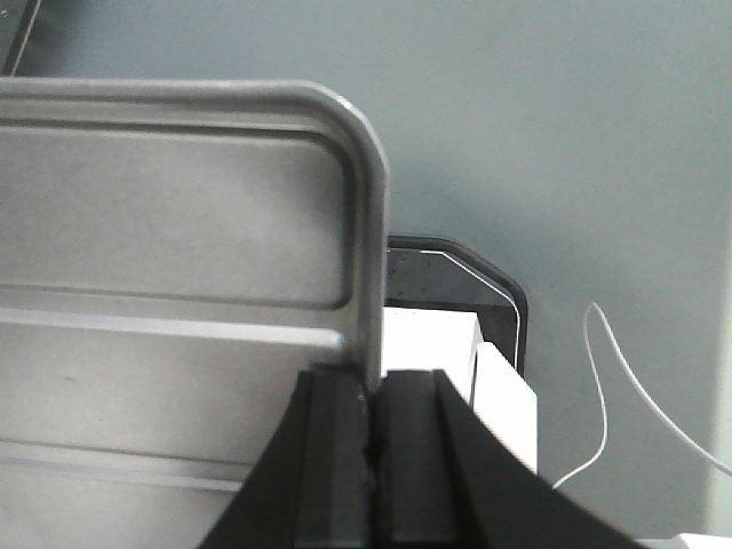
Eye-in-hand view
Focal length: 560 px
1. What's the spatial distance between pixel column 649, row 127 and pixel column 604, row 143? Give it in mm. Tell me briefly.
Around 80 millimeters, point to point.
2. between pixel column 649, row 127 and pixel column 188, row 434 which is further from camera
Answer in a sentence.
That would be pixel column 649, row 127.
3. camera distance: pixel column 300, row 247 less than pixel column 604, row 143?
yep
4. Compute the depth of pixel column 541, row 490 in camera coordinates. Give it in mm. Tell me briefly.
About 76 millimeters from the camera.
